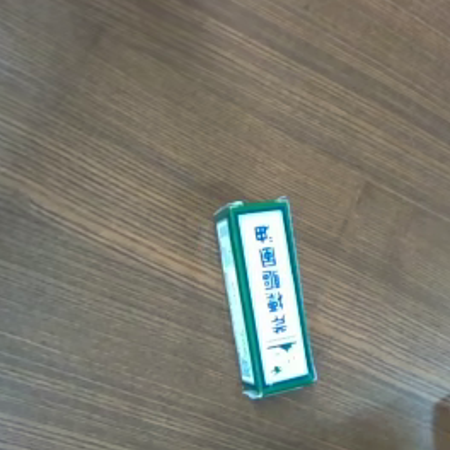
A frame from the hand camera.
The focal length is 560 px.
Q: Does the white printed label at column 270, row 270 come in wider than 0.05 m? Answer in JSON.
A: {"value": false}
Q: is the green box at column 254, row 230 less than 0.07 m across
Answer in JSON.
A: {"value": true}
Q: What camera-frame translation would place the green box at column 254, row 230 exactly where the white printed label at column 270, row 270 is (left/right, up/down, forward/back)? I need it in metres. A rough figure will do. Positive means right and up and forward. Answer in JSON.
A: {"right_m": 0.01, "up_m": -0.02, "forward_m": 0.00}
